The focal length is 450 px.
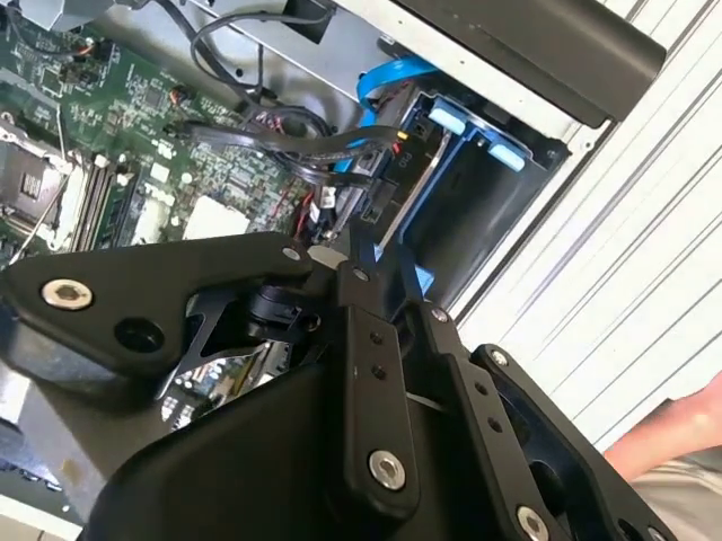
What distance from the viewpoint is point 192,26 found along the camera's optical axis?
320mm

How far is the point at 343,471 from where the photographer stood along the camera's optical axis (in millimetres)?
62

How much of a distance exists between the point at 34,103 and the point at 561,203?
1.392ft

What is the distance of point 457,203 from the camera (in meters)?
0.322

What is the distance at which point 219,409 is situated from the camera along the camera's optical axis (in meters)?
0.072

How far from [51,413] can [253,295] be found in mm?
46

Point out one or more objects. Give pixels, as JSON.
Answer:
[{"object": "blue cable", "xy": [378, 79]}]

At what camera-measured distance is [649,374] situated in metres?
0.407

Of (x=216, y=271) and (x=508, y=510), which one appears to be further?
(x=216, y=271)

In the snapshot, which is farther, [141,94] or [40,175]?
[40,175]

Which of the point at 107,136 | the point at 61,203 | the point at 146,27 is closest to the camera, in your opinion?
the point at 146,27

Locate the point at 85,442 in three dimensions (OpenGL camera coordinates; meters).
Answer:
(-0.039, -0.025, -0.062)

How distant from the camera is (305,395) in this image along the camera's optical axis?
0.266 feet

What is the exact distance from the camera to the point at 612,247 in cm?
35.9

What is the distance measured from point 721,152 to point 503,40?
10.14 inches

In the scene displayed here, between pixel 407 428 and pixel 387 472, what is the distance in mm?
10

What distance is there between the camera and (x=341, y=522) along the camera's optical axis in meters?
0.062

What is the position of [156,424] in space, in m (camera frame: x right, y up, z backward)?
(-0.032, -0.024, -0.069)
